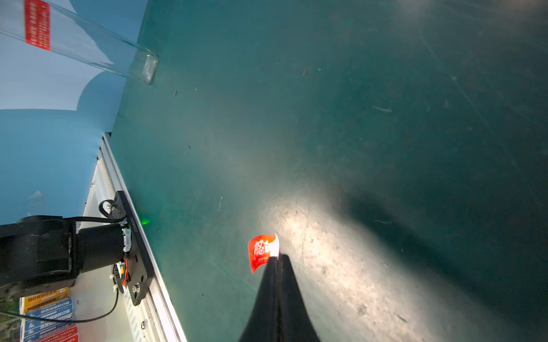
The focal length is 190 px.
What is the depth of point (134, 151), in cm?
38.2
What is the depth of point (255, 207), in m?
0.190
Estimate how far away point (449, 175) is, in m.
0.109
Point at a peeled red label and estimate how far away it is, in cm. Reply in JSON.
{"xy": [259, 252], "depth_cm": 11.7}
